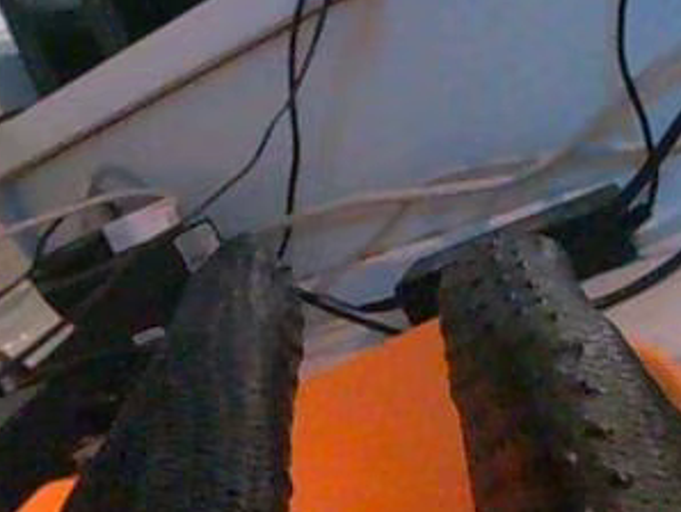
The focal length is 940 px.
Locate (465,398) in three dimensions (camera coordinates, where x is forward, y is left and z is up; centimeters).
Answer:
(9.1, -1.2, -1.4)

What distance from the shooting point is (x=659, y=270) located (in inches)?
16.65

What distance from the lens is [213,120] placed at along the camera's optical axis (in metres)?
0.616

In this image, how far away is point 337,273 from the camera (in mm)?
598

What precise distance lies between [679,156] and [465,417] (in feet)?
1.409

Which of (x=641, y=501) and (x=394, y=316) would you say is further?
(x=394, y=316)

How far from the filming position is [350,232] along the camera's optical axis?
58.4 centimetres

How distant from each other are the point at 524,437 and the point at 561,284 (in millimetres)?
18

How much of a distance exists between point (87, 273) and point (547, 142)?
293 millimetres

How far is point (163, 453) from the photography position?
0.067 metres

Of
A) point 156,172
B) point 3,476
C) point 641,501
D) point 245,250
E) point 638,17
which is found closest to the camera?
point 641,501

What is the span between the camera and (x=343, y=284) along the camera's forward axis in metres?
0.595

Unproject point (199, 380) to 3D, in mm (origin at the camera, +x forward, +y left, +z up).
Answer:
(73, 11, -10)

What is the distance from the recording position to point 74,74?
737mm

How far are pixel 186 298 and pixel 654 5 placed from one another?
419 millimetres

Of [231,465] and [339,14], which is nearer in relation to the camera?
[231,465]

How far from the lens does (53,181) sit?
0.716 m

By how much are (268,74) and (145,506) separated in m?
0.535

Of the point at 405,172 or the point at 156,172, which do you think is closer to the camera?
the point at 405,172

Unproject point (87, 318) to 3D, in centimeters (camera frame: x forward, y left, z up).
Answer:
(56.5, 15.7, -3.9)

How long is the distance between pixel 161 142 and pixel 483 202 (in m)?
0.245

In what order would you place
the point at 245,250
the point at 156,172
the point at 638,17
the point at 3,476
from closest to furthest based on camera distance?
the point at 245,250 < the point at 3,476 < the point at 638,17 < the point at 156,172

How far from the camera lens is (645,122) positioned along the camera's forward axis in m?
0.465
